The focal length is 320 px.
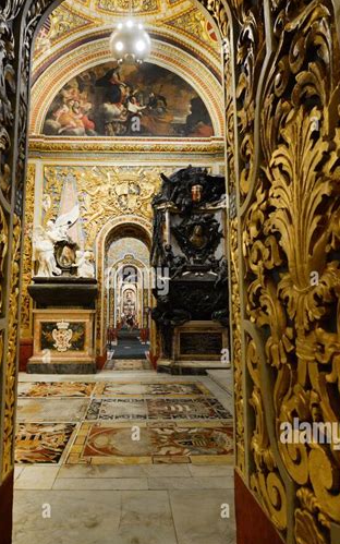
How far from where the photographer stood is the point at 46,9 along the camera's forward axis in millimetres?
1772

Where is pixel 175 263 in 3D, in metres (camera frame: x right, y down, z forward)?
(0.10, -0.16, 7.68)

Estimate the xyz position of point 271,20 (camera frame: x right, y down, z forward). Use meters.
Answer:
(0.34, -0.86, 1.26)

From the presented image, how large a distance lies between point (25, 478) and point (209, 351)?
5.63 metres

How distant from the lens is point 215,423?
3400 mm

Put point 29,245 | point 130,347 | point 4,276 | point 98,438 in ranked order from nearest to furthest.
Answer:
point 4,276
point 98,438
point 29,245
point 130,347

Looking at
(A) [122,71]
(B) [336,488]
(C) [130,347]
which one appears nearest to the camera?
(B) [336,488]

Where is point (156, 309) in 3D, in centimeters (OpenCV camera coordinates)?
(-36, 92, 758)

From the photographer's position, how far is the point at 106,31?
9322 mm

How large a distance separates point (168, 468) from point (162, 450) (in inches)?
12.9

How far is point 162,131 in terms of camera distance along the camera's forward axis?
31.2 feet

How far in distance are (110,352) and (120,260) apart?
877 cm

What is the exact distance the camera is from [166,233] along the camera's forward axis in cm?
794

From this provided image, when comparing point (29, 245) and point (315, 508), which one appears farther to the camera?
point (29, 245)

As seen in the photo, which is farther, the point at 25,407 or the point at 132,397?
the point at 132,397

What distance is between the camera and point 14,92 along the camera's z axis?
147cm

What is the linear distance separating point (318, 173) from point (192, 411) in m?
3.57

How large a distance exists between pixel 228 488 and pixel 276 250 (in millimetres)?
1770

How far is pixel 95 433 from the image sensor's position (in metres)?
3.00

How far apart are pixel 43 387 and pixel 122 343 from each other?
12.2 m

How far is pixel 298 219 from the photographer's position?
985 mm

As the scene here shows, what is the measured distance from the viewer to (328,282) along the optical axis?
83 cm

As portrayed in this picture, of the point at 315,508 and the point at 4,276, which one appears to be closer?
the point at 315,508
